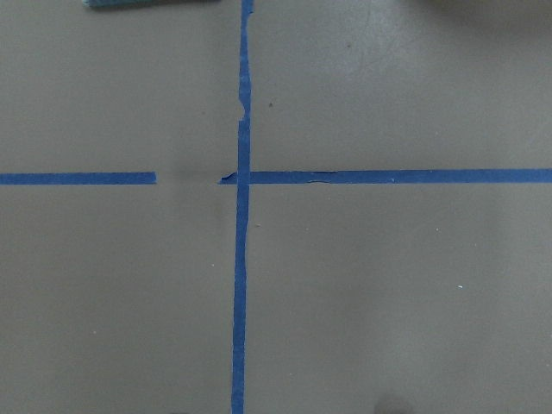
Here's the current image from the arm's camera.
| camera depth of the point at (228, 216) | 0.31 m |
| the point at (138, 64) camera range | 0.33 m |
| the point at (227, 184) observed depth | 0.31 m |
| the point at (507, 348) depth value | 0.28 m |
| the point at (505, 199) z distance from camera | 0.28 m |
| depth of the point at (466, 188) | 0.29 m |
